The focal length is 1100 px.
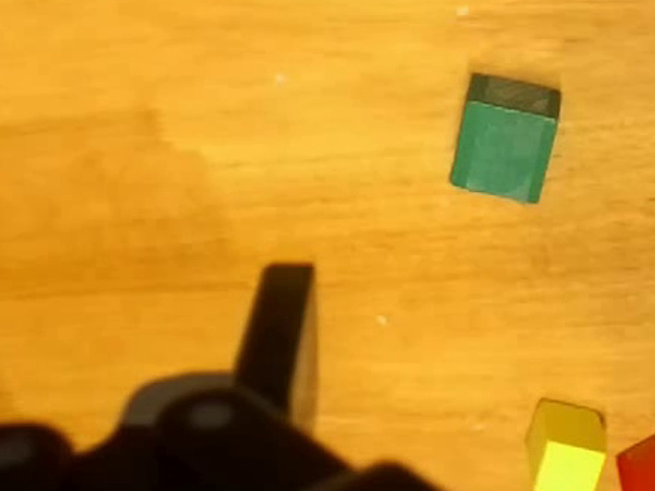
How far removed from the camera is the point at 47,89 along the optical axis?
496mm

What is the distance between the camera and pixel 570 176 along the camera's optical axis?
0.459m

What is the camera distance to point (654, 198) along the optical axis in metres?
0.455

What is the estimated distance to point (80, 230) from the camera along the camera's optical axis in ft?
1.755

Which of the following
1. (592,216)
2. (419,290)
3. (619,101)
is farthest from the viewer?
(419,290)

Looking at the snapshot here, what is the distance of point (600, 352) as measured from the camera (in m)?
0.504

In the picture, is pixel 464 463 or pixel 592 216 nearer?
pixel 592 216

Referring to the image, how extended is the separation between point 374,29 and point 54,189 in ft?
0.581

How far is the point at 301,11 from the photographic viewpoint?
448 millimetres

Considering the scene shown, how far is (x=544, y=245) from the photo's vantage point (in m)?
0.480

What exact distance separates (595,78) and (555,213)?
66 mm

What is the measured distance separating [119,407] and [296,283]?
0.462 meters

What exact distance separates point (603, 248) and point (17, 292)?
289 mm

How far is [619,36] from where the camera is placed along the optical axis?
0.421 metres

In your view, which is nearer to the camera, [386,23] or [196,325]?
[386,23]

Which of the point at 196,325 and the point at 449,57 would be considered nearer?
the point at 449,57

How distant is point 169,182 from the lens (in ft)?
1.668

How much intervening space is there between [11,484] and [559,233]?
39.5 cm

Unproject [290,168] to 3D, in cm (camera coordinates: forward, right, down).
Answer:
(48.9, -1.6, -3.4)

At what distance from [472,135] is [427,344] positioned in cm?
13.2

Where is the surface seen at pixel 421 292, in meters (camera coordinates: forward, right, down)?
(0.509, 0.044, 0.021)

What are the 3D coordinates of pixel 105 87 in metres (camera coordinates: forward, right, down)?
(0.488, -0.095, -0.069)

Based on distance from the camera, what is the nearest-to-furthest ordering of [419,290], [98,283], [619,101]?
[619,101] < [419,290] < [98,283]
